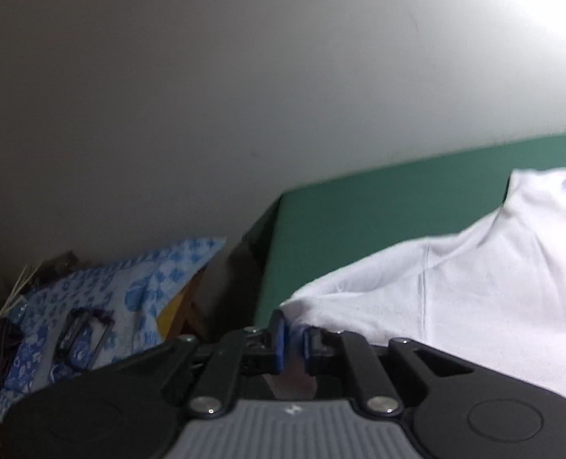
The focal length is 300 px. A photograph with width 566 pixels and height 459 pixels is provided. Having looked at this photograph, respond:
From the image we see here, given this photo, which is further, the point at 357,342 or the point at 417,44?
the point at 417,44

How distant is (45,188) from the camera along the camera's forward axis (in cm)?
55.4

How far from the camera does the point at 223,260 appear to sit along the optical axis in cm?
62.0

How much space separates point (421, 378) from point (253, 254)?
533 mm

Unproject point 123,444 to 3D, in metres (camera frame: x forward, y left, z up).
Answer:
(0.042, 0.032, -0.042)

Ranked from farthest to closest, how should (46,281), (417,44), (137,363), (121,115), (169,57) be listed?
(46,281) > (121,115) > (169,57) > (417,44) > (137,363)

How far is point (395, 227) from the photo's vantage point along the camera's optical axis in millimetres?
334

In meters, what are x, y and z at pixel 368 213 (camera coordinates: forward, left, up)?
(0.373, -0.108, 0.021)

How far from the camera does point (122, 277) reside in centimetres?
48.2

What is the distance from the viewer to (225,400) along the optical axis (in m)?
0.061

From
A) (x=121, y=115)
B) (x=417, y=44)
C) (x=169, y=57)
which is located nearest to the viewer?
(x=417, y=44)

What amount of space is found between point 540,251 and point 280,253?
291mm

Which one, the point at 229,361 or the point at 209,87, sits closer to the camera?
the point at 229,361

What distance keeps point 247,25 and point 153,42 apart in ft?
0.503

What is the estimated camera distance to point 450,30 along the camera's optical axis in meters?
0.328

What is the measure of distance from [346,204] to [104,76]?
467mm

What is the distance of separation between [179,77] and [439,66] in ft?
1.319

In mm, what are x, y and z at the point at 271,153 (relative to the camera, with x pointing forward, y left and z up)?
(482, 19, 123)

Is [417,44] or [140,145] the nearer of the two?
[417,44]

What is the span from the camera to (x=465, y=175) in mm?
365

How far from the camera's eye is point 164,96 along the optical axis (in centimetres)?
43.6

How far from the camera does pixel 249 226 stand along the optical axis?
22.27 inches

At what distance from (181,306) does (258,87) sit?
1.109ft
